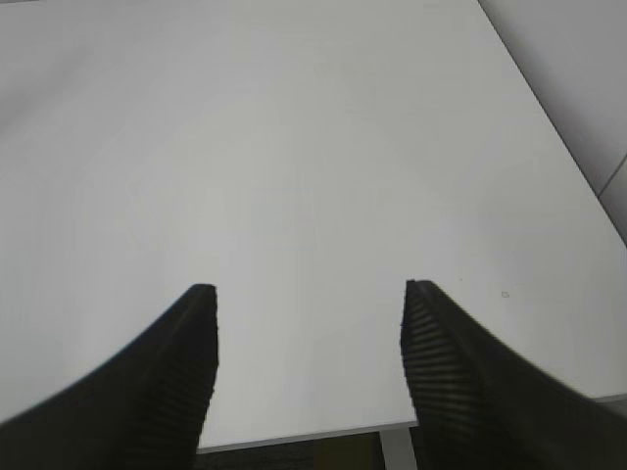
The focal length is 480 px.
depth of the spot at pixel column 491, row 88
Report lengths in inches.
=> 18.6
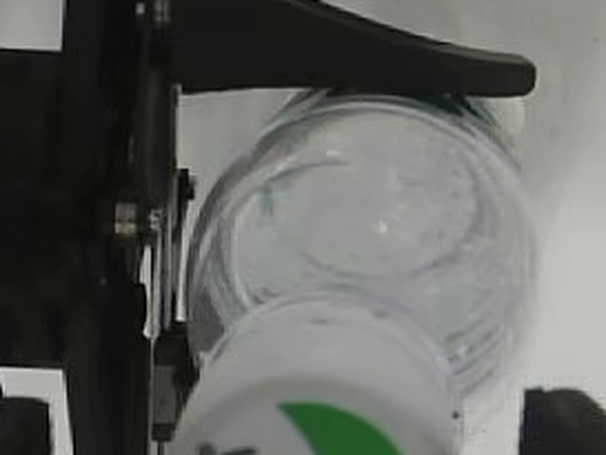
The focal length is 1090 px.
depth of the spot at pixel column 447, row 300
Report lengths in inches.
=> 6.8
